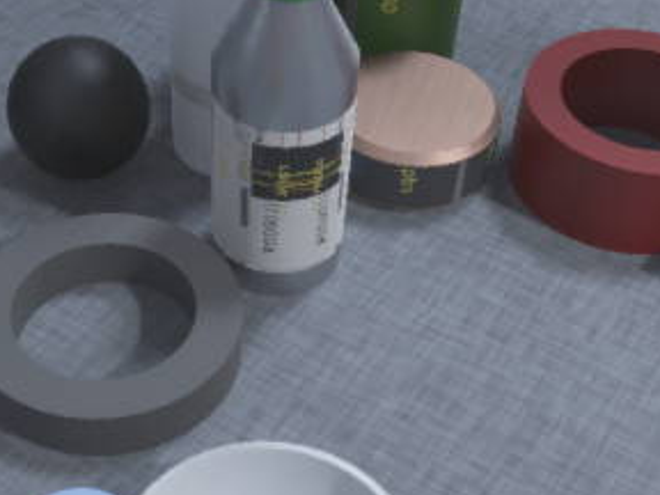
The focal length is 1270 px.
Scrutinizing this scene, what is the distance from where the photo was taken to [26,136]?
0.565 m

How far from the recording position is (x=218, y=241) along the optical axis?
0.553m

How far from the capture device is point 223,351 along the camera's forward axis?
500 mm

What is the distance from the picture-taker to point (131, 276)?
552mm

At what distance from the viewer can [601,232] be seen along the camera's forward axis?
23.02 inches

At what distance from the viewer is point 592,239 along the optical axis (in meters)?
0.589

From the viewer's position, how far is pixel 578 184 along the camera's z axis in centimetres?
57.4

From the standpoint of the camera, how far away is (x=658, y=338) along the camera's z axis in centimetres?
55.4

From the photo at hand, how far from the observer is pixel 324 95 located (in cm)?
48.5
